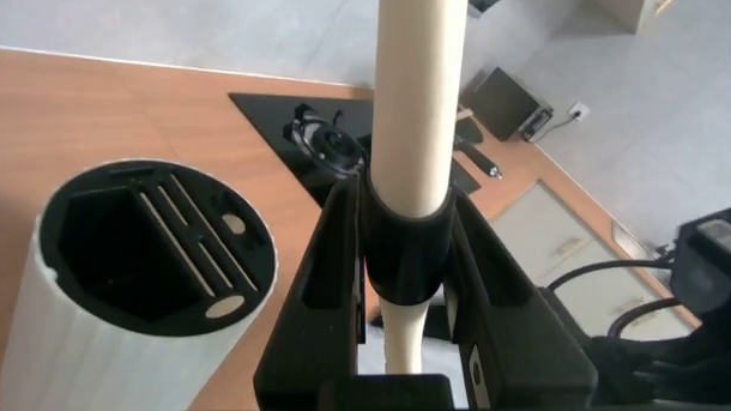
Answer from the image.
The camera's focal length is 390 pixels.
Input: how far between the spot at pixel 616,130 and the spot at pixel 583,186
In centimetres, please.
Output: I'd say 29.2 cm.
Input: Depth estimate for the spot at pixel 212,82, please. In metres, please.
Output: Approximately 0.779 m.
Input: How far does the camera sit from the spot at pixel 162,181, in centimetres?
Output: 25.9 cm or so.
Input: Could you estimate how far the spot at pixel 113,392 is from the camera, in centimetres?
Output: Its depth is about 20.8 cm.
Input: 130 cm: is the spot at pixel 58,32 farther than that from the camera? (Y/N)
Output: N
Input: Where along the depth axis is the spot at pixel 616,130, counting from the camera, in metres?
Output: Its depth is about 1.766 m.
